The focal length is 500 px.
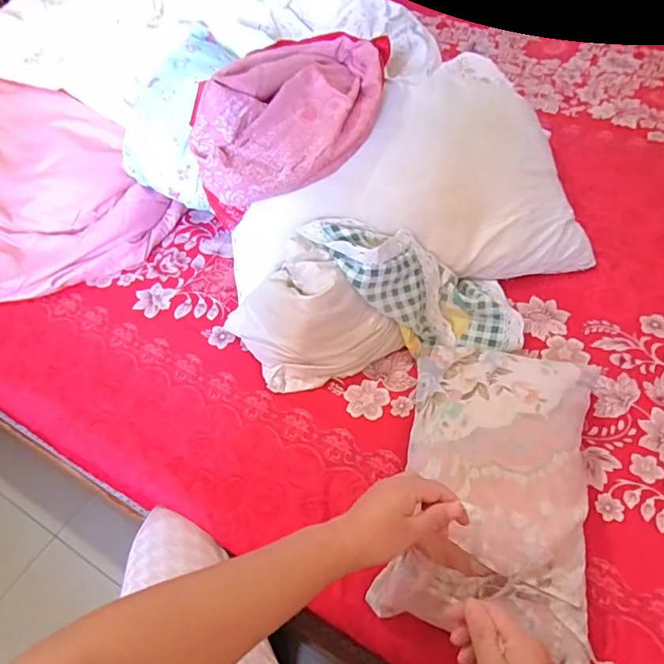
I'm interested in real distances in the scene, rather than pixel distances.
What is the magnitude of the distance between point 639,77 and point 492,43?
1.344 feet

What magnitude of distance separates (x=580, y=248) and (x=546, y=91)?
0.618m

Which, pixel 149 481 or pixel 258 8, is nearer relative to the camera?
pixel 149 481

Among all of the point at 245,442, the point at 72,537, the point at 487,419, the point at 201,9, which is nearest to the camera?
the point at 487,419

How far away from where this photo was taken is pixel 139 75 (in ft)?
3.223

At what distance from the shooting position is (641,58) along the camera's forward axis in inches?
52.39

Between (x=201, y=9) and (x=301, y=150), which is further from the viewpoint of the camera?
(x=201, y=9)

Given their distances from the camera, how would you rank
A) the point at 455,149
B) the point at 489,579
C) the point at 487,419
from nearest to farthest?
the point at 489,579 → the point at 487,419 → the point at 455,149

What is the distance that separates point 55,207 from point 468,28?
127.2 centimetres

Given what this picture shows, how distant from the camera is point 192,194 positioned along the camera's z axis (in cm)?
93.5

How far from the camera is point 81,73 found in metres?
1.012

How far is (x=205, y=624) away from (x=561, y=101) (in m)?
1.353

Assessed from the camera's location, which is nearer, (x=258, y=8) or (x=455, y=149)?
(x=455, y=149)

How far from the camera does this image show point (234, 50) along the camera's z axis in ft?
3.495

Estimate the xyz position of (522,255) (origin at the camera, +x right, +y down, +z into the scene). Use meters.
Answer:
(0.327, -0.131, 0.856)

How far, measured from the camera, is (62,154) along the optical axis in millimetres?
957

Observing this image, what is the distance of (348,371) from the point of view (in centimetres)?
80.0

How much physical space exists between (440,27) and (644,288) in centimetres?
109.4

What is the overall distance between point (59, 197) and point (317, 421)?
66.3 cm

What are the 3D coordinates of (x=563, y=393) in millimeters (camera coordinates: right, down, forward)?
(308, 82, 664)

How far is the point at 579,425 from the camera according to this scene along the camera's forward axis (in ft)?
2.177

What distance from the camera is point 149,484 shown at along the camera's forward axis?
0.696 metres

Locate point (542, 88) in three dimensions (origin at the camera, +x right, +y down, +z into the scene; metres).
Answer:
(0.544, -0.630, 1.286)
